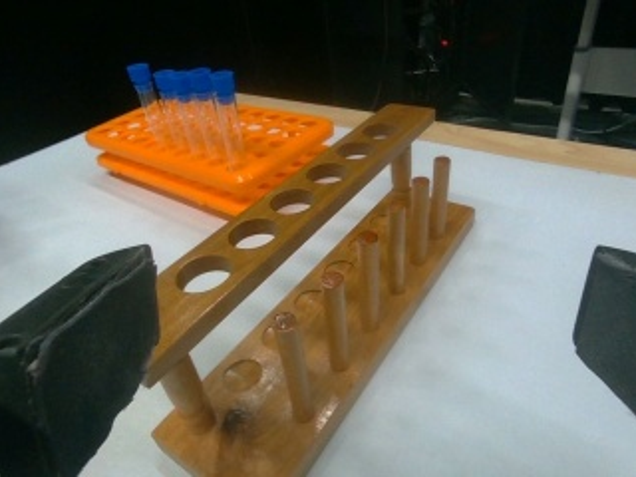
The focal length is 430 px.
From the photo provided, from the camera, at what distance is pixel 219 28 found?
1598mm

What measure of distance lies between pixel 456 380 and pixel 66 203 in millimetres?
397

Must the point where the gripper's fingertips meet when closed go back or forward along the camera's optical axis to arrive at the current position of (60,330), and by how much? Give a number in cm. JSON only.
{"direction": "back", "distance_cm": 5.3}

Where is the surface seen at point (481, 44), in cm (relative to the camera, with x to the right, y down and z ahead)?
(69.2, -81.8, 180.6)

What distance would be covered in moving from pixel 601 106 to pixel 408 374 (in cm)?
213.4

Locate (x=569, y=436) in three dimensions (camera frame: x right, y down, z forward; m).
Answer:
(0.110, 0.086, 0.186)

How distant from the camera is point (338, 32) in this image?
5.104 feet

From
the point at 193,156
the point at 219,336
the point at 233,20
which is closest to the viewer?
the point at 219,336

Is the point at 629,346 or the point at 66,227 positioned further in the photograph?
the point at 66,227

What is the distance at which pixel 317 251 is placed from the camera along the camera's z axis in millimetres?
316

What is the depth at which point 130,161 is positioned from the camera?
0.43 m

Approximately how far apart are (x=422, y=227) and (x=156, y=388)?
0.17 meters

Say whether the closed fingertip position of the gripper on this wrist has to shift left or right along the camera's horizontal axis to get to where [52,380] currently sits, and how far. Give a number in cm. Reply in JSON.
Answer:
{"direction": "left", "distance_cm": 4.5}

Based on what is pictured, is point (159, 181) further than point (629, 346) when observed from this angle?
Yes

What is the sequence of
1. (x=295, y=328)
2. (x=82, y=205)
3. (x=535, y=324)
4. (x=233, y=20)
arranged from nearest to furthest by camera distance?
(x=295, y=328)
(x=535, y=324)
(x=82, y=205)
(x=233, y=20)

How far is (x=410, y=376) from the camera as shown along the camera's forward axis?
22.1cm

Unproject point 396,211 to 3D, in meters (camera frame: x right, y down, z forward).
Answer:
(0.039, -0.013, 0.216)

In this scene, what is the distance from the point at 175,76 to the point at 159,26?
3.976ft

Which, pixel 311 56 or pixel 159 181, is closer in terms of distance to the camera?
pixel 159 181

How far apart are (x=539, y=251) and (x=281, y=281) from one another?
0.571 feet

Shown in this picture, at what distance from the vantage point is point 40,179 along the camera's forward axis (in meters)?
0.48

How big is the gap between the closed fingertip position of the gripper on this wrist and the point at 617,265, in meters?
0.06

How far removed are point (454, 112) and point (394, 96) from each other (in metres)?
0.59

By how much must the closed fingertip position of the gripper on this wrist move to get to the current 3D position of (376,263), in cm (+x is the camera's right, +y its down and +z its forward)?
(1.8, 0.5, 9.1)

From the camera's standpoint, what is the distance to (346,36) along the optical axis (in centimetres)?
155.2

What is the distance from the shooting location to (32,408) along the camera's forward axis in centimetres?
5.5

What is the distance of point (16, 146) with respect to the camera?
0.95 meters
